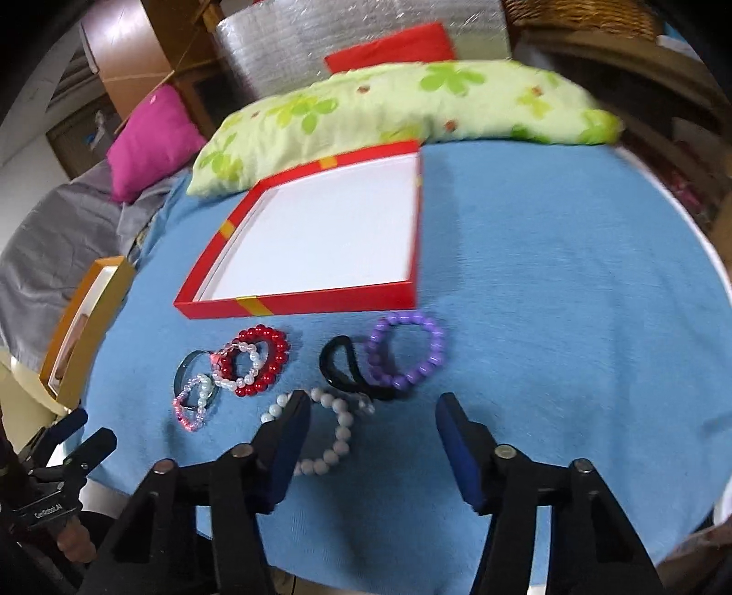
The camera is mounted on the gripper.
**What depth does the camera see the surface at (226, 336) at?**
About 0.248 metres

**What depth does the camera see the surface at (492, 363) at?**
About 0.164 metres

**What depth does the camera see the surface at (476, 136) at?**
About 0.332 metres

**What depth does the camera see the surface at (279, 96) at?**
About 0.493 metres

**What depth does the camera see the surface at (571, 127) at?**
About 0.273 metres

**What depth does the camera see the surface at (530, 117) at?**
About 0.281 metres

